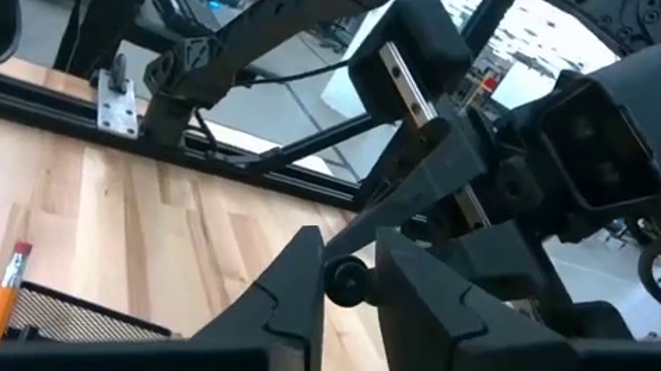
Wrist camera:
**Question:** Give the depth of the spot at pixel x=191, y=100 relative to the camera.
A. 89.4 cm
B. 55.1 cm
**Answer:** B

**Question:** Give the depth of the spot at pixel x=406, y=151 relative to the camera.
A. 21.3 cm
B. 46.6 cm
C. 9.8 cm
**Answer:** A

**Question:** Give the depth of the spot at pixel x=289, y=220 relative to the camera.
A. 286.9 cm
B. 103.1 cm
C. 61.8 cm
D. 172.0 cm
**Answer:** C

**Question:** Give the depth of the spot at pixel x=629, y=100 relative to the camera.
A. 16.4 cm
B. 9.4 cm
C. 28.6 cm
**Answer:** A

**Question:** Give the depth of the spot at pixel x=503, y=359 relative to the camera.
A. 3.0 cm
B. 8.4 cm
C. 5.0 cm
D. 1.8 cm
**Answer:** C

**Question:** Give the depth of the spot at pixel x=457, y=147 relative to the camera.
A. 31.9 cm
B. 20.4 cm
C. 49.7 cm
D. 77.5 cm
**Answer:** B

